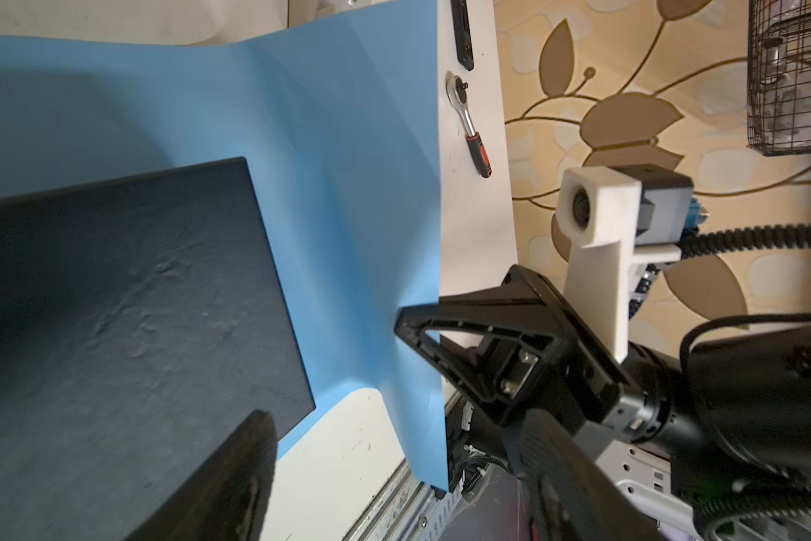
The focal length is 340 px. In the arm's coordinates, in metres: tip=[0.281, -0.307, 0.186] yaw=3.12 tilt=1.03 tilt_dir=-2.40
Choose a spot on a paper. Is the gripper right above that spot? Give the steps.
Paper: at (36, 115)
Going straight down, the gripper lands at: (234, 382)
Offset right in the image: about -0.071 m
Offset up in the image: about 0.112 m
Image right, in the arm's axes = (cos(yaw), sin(yaw)) = (cos(3.12), sin(3.12)) = (-1.000, 0.022)
Image up, in the arm's axes = (-sin(yaw), cos(yaw)) = (-0.022, -1.000)
Move = offset right * image right + offset up * image up = -0.071 * (-1.000, 0.022) + 0.112 * (-0.022, -1.000) = (0.069, -0.114) m
Target = tip + move = (0.281, -0.307) + (0.069, -0.114) = (0.350, -0.421) m
Length of the move = sqrt(0.069^2 + (-0.114)^2) = 0.133 m
Lined up (within 0.02 m)? 0.133 >= 0.02, so no
